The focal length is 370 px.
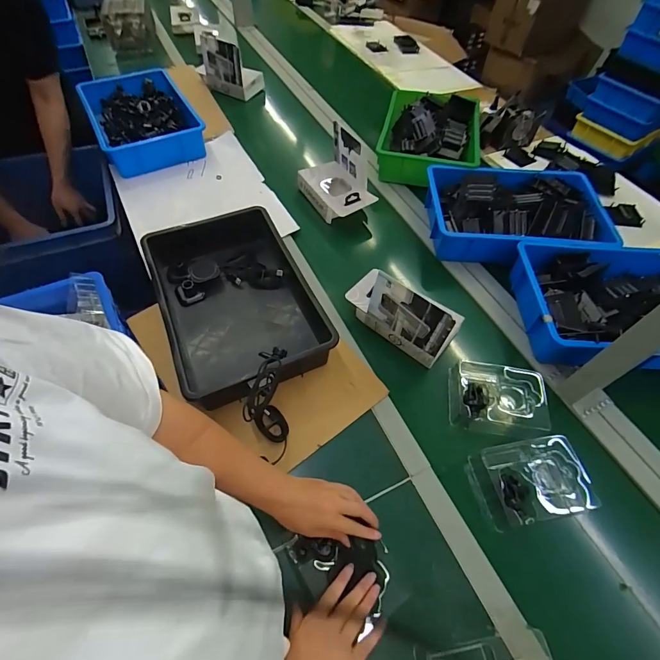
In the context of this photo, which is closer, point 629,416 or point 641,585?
point 641,585

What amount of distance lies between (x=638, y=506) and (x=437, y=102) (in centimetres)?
117.5

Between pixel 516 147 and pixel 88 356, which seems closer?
pixel 88 356

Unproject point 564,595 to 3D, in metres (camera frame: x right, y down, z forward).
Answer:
(0.334, 0.379, 0.523)

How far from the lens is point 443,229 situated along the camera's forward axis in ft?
2.731

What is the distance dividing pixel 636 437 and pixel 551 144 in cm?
96.2

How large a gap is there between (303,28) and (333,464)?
7.232 feet

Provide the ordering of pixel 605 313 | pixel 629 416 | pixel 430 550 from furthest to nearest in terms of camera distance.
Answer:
pixel 605 313 > pixel 629 416 > pixel 430 550

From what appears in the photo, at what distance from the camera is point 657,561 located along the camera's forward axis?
0.608 metres

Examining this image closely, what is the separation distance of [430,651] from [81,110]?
4.967ft

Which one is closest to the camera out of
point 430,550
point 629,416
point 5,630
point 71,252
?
point 5,630

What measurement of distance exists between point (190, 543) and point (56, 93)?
4.365 ft

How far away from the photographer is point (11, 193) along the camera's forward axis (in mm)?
1095

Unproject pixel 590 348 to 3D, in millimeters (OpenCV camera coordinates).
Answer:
(471, 33, 663)

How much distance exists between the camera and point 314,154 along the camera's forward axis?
1.448m

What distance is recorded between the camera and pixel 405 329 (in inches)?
27.41

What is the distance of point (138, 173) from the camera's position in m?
1.048

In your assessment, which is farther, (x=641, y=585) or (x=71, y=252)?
(x=71, y=252)

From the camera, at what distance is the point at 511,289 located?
84.2 centimetres

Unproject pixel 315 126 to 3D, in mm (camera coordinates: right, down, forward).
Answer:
(-54, -758, 1366)

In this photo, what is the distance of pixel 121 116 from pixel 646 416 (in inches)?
61.47

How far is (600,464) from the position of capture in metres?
0.676

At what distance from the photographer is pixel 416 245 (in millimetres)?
984
